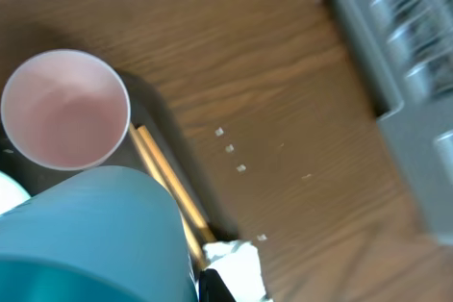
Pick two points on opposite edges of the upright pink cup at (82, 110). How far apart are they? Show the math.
Real size ≈ 7.5 cm
Edge pixels: (0, 110), (130, 110)
Size in pixels = 130 − 0 = 130 px
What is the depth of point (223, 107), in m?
0.31
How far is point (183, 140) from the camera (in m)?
0.30
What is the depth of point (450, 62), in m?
0.27
